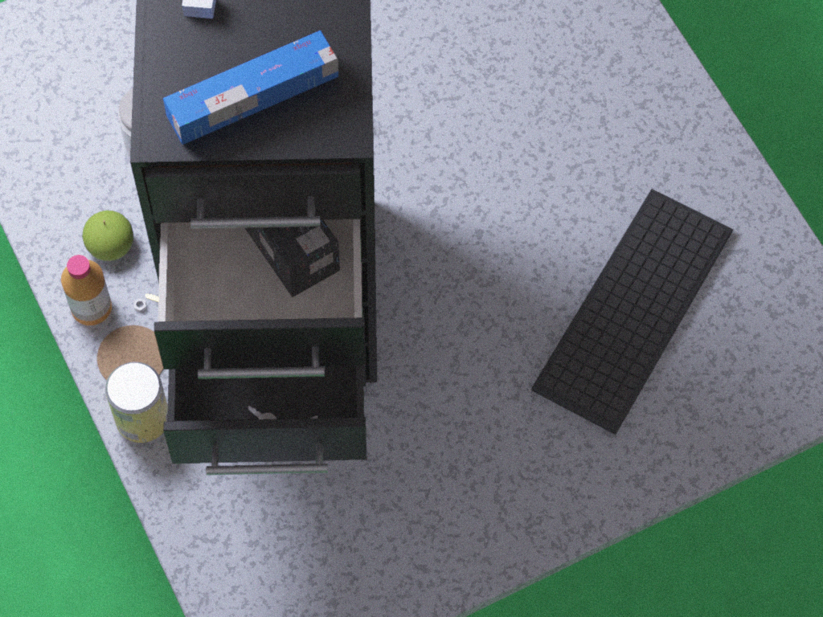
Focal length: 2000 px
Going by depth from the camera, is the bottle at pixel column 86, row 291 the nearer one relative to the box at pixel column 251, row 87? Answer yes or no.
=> No
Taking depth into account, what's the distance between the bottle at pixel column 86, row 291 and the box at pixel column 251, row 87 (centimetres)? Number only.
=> 61
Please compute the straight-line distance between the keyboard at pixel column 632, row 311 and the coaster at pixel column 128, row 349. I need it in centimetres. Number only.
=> 70
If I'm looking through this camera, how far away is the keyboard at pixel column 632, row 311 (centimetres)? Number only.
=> 276
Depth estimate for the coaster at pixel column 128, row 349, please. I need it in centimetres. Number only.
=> 274
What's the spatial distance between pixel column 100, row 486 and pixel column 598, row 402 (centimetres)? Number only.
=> 100
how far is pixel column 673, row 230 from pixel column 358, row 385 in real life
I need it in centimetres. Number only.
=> 66
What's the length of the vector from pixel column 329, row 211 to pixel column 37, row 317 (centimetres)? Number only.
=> 131
